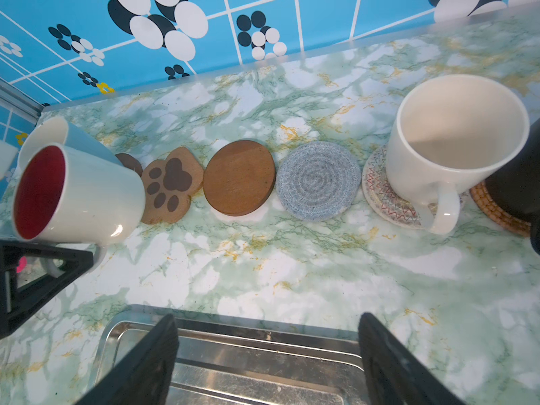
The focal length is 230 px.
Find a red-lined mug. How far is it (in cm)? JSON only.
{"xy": [77, 196], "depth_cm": 19.0}
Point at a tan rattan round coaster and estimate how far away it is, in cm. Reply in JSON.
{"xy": [510, 223], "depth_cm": 23.0}
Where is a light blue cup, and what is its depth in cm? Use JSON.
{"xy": [57, 131], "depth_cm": 33.2}
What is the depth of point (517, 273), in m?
0.219
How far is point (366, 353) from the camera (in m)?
0.083
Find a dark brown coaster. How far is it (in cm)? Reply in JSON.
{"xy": [240, 169], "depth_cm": 33.3}
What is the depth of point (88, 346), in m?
0.315
